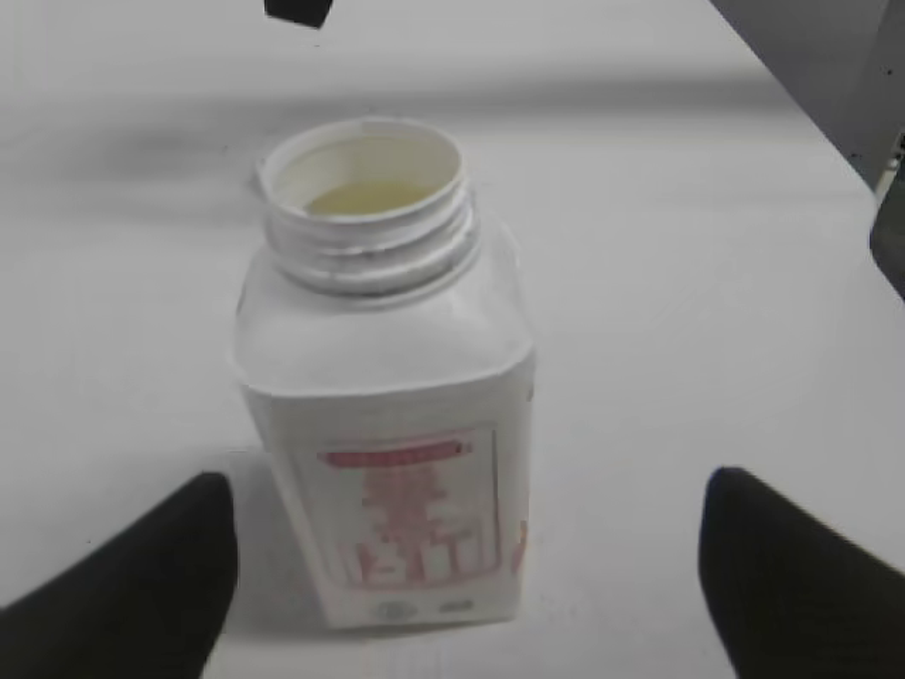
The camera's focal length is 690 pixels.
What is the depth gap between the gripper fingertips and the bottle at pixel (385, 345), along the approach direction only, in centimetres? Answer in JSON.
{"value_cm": 2.1}
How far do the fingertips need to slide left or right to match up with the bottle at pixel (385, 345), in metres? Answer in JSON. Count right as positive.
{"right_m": -0.016}
